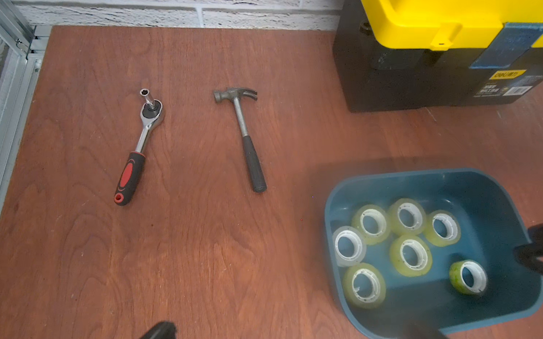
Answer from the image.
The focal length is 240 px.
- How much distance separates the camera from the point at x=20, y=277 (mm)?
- Around 292 mm.
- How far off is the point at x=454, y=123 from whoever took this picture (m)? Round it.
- Maybe 0.41 m.
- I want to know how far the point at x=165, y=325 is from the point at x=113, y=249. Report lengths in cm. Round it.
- Estimated: 27 cm.
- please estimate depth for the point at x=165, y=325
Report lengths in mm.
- Close to 90 mm.
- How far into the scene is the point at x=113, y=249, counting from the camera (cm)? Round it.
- Looks like 31 cm.
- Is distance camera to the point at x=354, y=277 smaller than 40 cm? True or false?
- true
